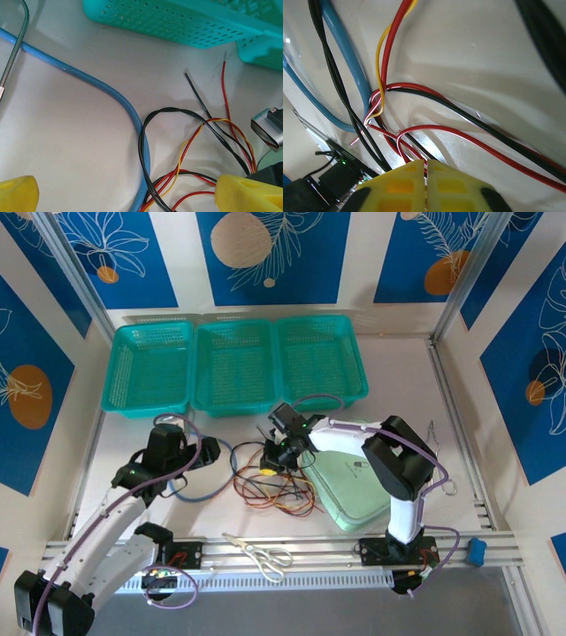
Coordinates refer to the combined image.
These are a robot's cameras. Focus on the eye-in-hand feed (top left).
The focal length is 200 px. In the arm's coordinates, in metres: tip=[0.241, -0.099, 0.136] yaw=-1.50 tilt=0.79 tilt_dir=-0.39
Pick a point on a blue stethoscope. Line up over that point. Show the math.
Blue stethoscope: pixel (65, 68)
Where the gripper would land: (78, 172)
Gap right in the picture ≈ -0.019 m
Gap up in the picture ≈ 0.111 m
Picture right, in the arm's axes = (cos(yaw), sin(yaw)) = (cos(-1.50), sin(-1.50)) = (0.071, -0.997)
Picture up, in the arm's axes = (-sin(yaw), cos(yaw)) = (0.997, 0.071)
Move = gap right * picture right + gap up * picture up = -0.019 * (0.071, -0.997) + 0.111 * (0.997, 0.071) = (0.109, 0.027) m
Target = tip + move = (0.241, -0.099) + (0.109, 0.027) = (0.350, -0.072) m
Distance to move = sqrt(0.109^2 + 0.027^2) = 0.112 m
Already lined up (within 0.02 m)? 0.112 >= 0.02, so no
